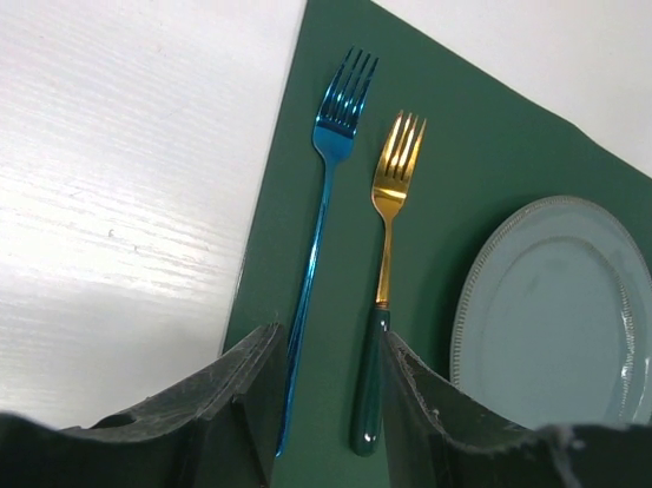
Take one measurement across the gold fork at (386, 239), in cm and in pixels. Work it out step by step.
Physical size ≈ 19.2 cm
Edge pixels: (354, 451), (404, 121)
Apparent size = √((404 − 354)² + (451 − 121)²) = 334 px
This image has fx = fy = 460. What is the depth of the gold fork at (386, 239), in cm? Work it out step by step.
Depth = focal length × physical size ÷ apparent size = 460 × 19.2 ÷ 334 = 26.4 cm
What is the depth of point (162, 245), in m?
0.212
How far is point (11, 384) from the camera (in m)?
0.184
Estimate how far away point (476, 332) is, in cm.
28.4
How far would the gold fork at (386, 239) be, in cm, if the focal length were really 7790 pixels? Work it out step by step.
Depth = focal length × physical size ÷ apparent size = 7790 × 19.2 ÷ 334 = 447.8 cm
